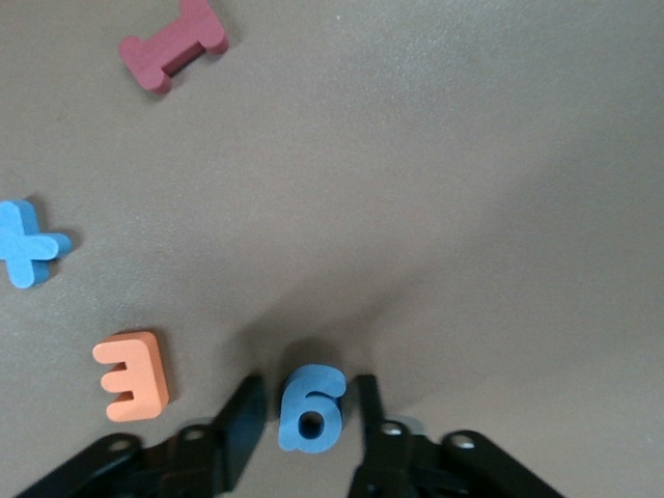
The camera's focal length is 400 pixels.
I want to know how far the spot at pixel <89, 417> is from the camera. Measure in inches. 6.1 inches
What is the depth value of the spot at pixel <363, 331>? Measure in inches. 5.9 inches
Check if the spot at pixel <609, 27> is closer to camera than the spot at pixel <509, 408>. Return a boolean. true
